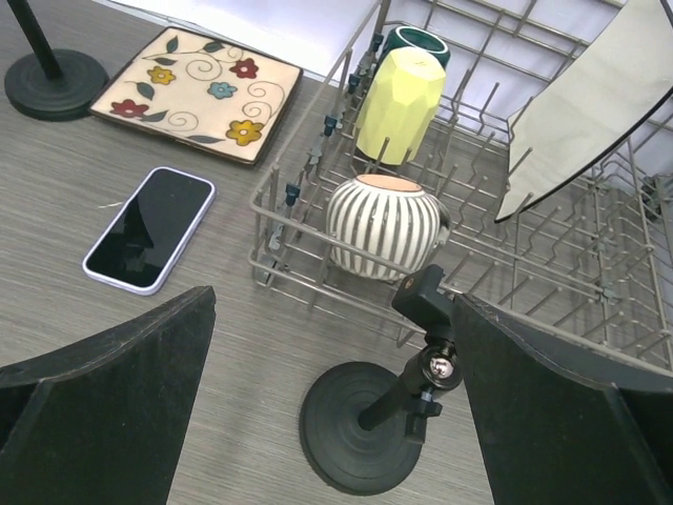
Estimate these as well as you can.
the surface at (407, 238) or the surface at (556, 226) farther away: The surface at (556, 226)
viewer distance to the surface at (509, 29): 0.545 m
camera depth of the surface at (339, 345): 0.408 m
camera depth of the surface at (177, 407): 0.117 m
the surface at (122, 81) observed depth: 0.515 m
estimated depth of the surface at (634, 296): 0.517 m
